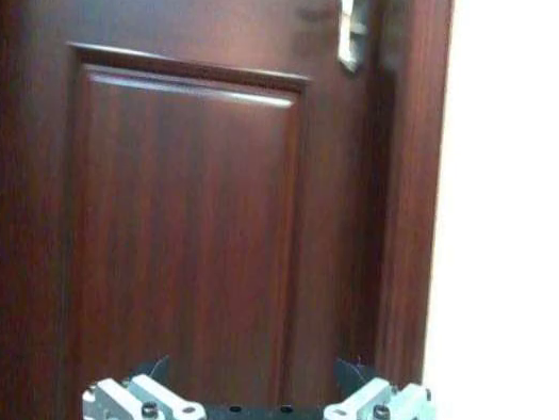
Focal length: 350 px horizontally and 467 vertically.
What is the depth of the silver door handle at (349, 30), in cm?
67.5
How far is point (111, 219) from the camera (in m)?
0.66
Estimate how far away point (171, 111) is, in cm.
65.9
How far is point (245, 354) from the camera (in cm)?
69.3
